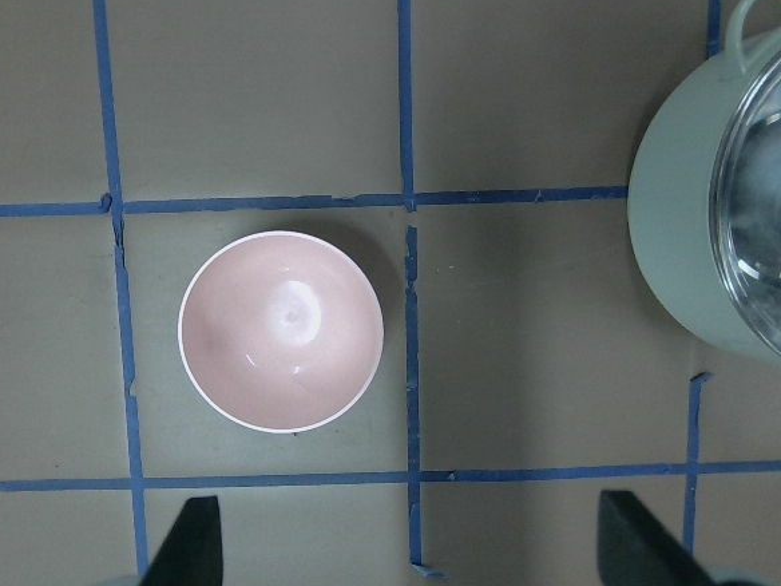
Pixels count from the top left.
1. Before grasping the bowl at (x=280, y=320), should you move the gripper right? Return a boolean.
False
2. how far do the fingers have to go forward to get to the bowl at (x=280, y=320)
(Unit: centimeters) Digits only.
35.3
